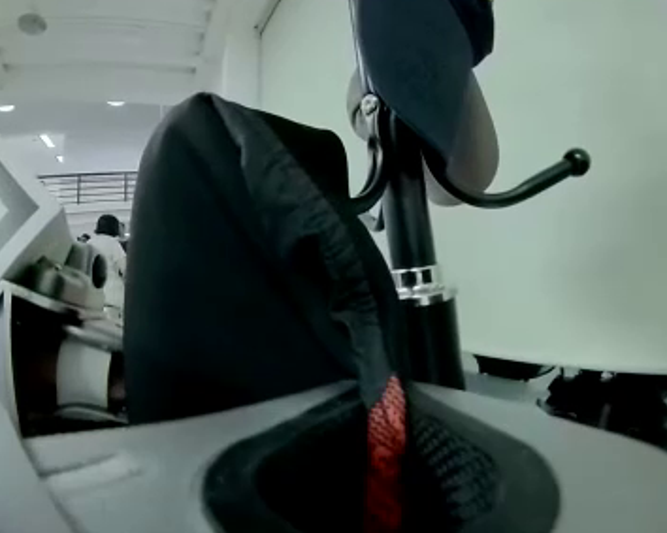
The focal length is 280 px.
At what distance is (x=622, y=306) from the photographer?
304 mm

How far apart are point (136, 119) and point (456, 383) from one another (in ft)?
23.713

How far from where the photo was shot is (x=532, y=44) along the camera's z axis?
0.344m

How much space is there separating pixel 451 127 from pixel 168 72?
317.3 cm

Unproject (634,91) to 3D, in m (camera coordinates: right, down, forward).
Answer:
(0.434, -0.257, 0.228)

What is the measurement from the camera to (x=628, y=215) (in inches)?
11.05

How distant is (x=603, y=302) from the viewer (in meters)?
0.330

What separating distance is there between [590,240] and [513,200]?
0.332 metres

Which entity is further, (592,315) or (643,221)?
(592,315)

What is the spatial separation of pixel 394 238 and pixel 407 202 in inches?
0.98

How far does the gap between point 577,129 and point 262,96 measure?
169.4 centimetres

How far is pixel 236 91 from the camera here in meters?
1.555

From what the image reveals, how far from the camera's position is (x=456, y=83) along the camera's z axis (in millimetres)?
133

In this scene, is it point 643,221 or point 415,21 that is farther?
point 643,221

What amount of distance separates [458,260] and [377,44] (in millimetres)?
533

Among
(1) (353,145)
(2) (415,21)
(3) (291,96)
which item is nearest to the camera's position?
(2) (415,21)

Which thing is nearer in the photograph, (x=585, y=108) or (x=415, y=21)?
(x=415, y=21)

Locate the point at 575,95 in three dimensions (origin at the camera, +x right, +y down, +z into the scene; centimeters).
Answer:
(38.5, -27.9, 30.8)

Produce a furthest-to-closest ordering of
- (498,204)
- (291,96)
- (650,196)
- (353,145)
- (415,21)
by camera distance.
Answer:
1. (291,96)
2. (353,145)
3. (650,196)
4. (498,204)
5. (415,21)

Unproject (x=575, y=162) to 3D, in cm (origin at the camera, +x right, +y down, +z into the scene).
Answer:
(16.7, -7.1, 14.6)

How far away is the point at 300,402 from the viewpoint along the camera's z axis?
0.297 feet

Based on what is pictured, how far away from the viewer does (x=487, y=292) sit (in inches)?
20.49

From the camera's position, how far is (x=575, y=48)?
0.928 feet
